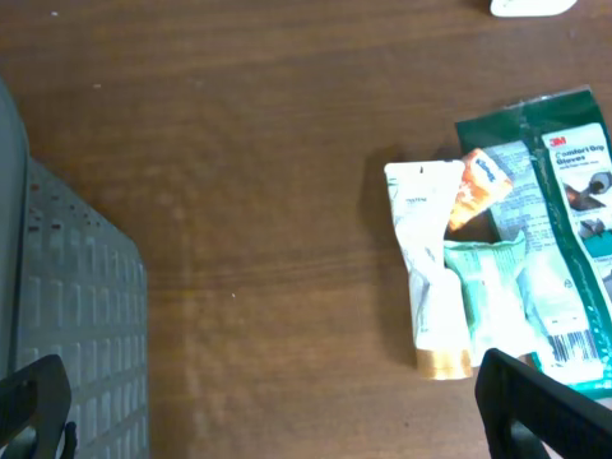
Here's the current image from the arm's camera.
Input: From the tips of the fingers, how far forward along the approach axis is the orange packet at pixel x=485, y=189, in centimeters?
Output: Approximately 31.5 cm
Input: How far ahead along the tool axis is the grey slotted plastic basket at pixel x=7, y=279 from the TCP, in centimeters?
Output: Approximately 6.9 cm
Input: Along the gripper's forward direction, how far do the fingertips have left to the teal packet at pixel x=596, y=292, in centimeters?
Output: Approximately 25.3 cm
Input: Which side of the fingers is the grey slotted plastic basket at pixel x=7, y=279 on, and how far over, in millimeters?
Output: Left by 108 mm
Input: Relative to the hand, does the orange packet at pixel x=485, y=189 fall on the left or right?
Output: Right
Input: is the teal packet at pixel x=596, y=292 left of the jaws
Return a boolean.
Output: False
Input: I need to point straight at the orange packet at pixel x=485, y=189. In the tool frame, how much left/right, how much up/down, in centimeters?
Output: Right by 20.8 cm, down by 7.2 cm
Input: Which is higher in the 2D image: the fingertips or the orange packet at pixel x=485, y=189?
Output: The orange packet at pixel x=485, y=189
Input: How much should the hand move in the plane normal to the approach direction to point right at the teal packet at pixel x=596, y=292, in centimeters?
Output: Right by 30.4 cm, down by 15.2 cm
